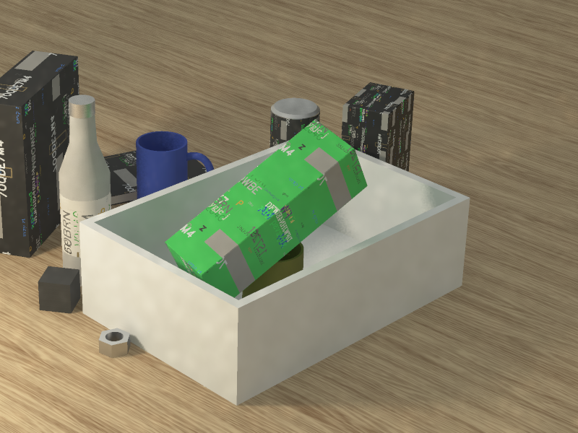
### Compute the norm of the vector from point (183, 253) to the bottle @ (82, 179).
About 0.19m.

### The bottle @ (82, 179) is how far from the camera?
About 1.74m.

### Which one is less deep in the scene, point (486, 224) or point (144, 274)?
Point (144, 274).

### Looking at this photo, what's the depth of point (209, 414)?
About 1.57m.

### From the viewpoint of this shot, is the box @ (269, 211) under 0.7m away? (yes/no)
No.

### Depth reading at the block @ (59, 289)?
About 1.74m.

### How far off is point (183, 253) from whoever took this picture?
About 1.62m.

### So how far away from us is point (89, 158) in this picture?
About 1.74m.

